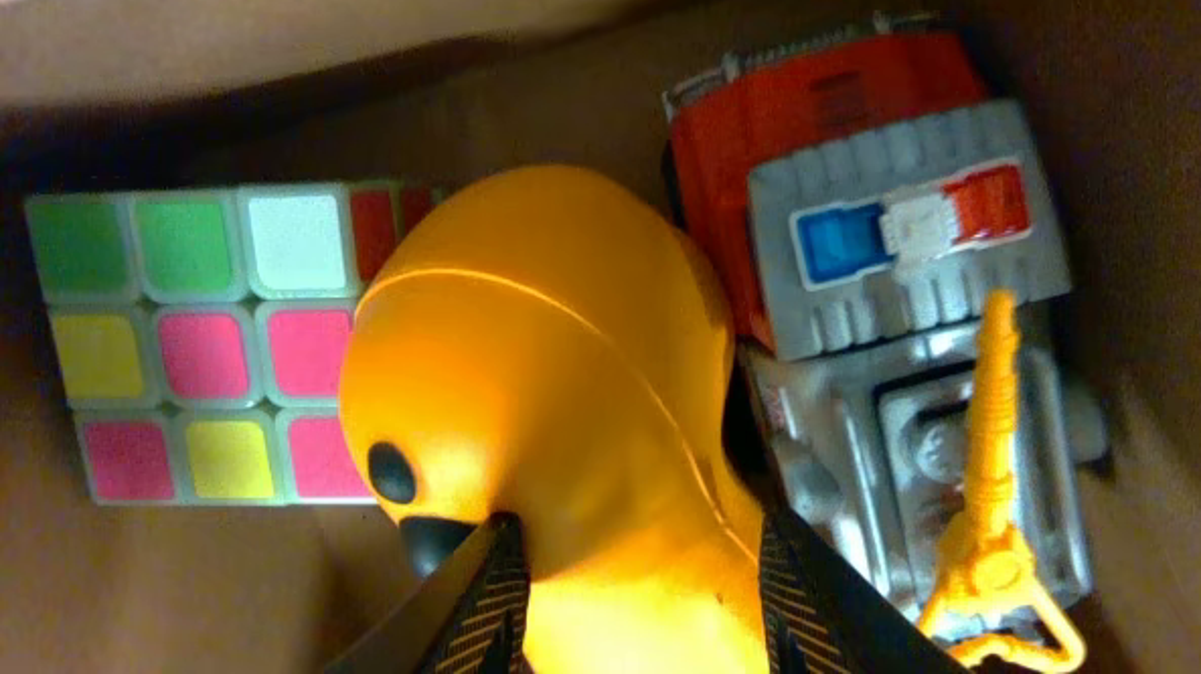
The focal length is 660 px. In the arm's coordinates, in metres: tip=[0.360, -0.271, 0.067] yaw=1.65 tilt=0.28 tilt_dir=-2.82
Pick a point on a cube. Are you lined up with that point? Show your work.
Cube: pixel (77, 231)
Spot straight below the gripper: (643, 543)
Gap right in the image ≈ -0.097 m
Gap up in the image ≈ 0.043 m
Image right, in the arm's axes = (cos(yaw), sin(yaw)) = (cos(1.65), sin(1.65)) = (-0.079, 0.997)
Image up, in the arm's axes = (-sin(yaw), cos(yaw)) = (-0.997, -0.079)
Move = gap right × image right + gap up × image up = -0.097 × (-0.079, 0.997) + 0.043 × (-0.997, -0.079) = (-0.035, -0.100) m
Target = tip + move = (0.360, -0.271) + (-0.035, -0.100) = (0.325, -0.371) m
Length of the move = √((-0.035)² + (-0.100)²) = 0.106 m
Lined up (within 0.02 m)? 0.106 ≥ 0.02, so no
